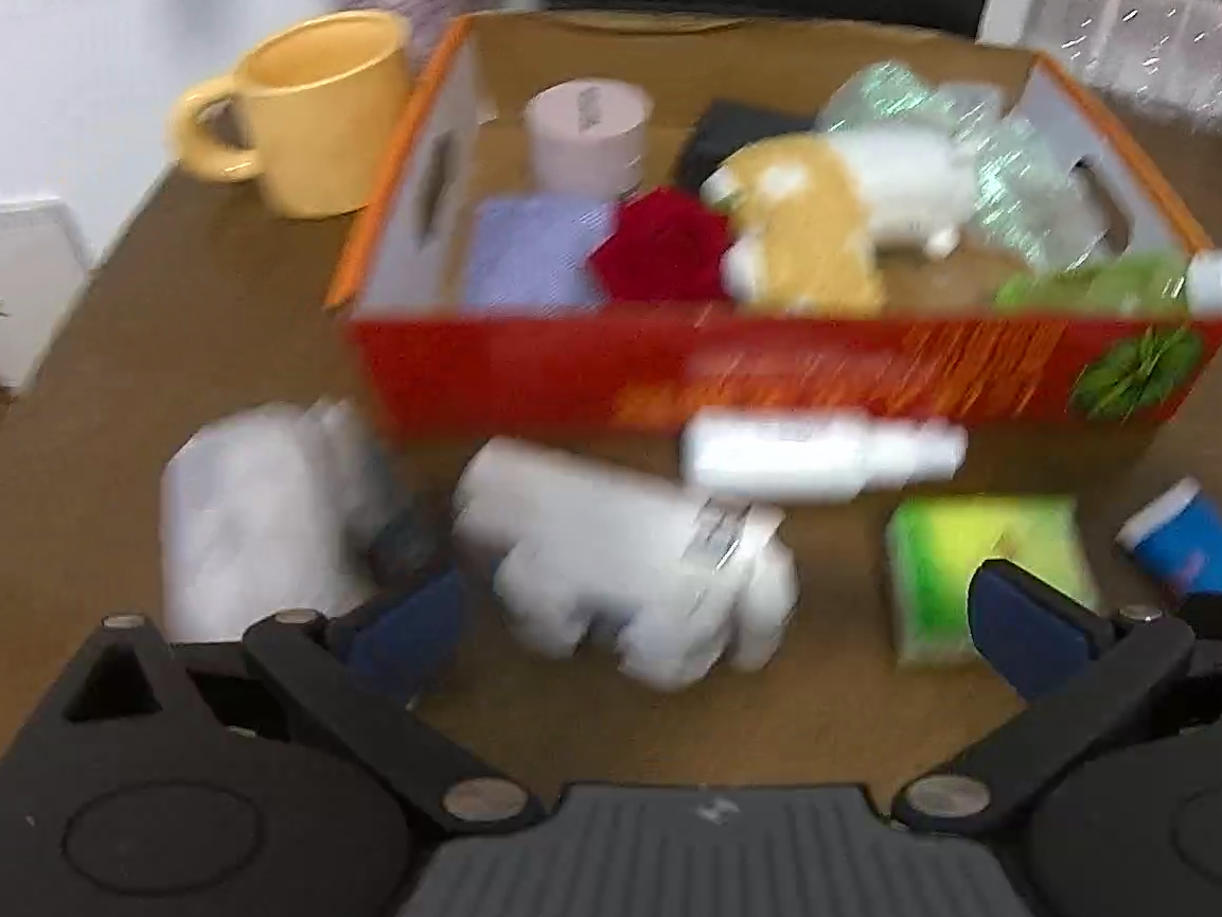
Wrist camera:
Q1. On a centred gripper, which side is a bumper pad against the white tube at (824,455) least needed, left or right?
A1. Left

Q2. If this photo were flipped vertically, which side of the blue tube at (1199,548) would the crumpled white pack at (621,559) appear on, right or left?
A2. Left

Q3. If the camera photo were rotated 180 degrees, which side of the green bottle at (1140,284) would the white tube at (824,455) appear on: right or left?
A3. Right

Q4. If the crumpled white pack at (621,559) tows the green tissue pack at (939,562) behind it, which way is the pair heading in the image, left or right?
A4. Left

